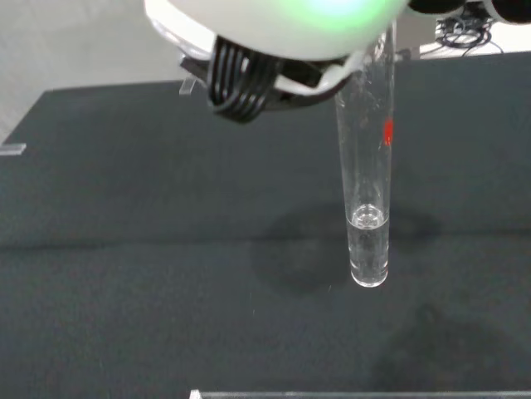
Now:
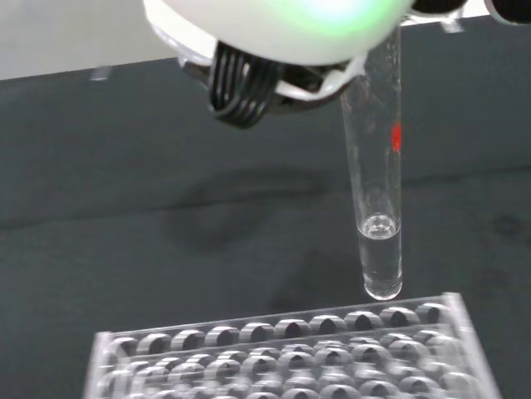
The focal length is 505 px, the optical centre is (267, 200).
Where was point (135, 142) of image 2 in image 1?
[219, 163]
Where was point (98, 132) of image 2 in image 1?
[181, 148]
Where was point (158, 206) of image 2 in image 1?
[241, 236]
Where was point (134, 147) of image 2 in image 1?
[218, 168]
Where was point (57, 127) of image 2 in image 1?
[140, 140]
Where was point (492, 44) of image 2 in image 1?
out of view
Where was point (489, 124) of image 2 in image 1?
out of view
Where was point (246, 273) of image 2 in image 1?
[338, 326]
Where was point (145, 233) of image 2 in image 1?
[226, 265]
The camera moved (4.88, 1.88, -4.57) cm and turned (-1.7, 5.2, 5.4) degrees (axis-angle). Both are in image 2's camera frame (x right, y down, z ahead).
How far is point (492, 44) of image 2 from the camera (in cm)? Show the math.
In image 1: out of view, so can't triangulate
Estimated depth ≈ 69.9 cm
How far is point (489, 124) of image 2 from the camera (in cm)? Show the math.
In image 1: out of view, so can't triangulate
Estimated depth ≈ 58.0 cm
